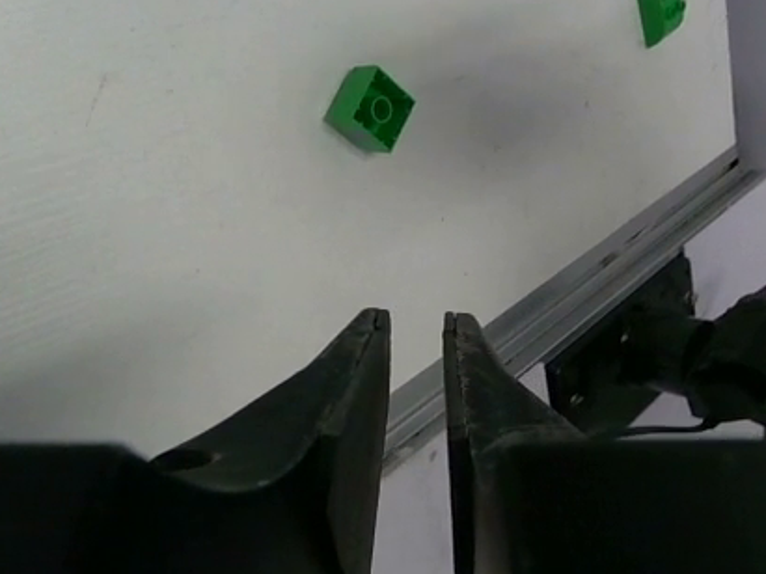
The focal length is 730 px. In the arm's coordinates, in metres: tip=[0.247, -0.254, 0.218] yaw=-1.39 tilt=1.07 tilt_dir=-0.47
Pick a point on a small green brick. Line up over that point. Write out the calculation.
Small green brick: at (371, 107)
Going straight down, the gripper lands at: (55, 250)
Offset right in the picture ≈ 0.140 m
Offset up in the picture ≈ 0.061 m
Picture right, in the arm's axes = (cos(yaw), sin(yaw)) = (cos(-1.39), sin(-1.39)) = (0.180, -0.984)
Picture up, in the arm's axes = (-sin(yaw), cos(yaw)) = (0.984, 0.180)
Move = offset right × picture right + offset up × picture up = 0.140 × (0.180, -0.984) + 0.061 × (0.984, 0.180) = (0.085, -0.127) m
New position = tip + move = (0.247, -0.254) + (0.085, -0.127) = (0.332, -0.381) m
Distance to move = √(0.085² + (-0.127)²) = 0.153 m
Lined up before moving (within 0.02 m)? 0.153 ≥ 0.02, so no
